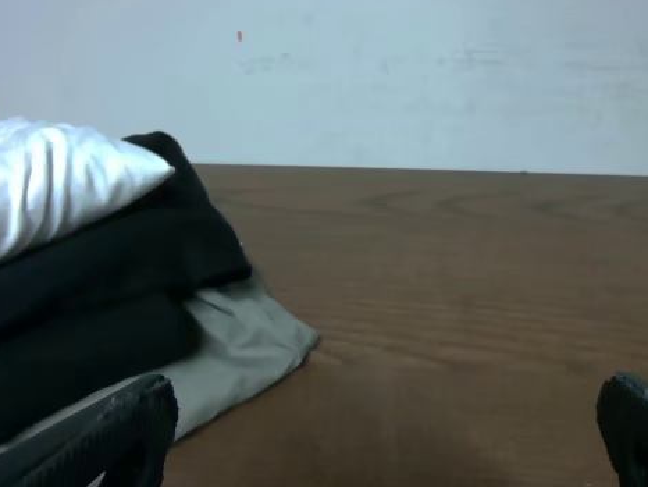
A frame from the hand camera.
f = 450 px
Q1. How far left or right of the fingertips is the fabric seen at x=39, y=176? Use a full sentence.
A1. The sideways correction needed to align the end effector with the fabric seen at x=39, y=176 is 18.0 centimeters to the left.

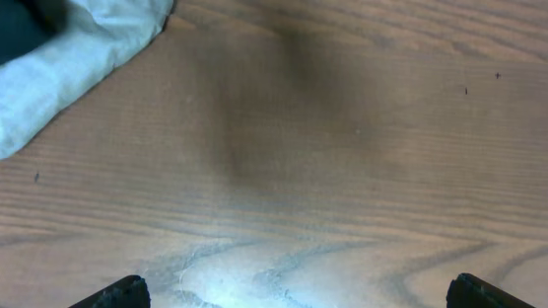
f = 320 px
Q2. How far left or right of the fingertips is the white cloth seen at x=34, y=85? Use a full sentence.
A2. The sideways correction needed to align the end effector with the white cloth is 19.0 centimeters to the left.

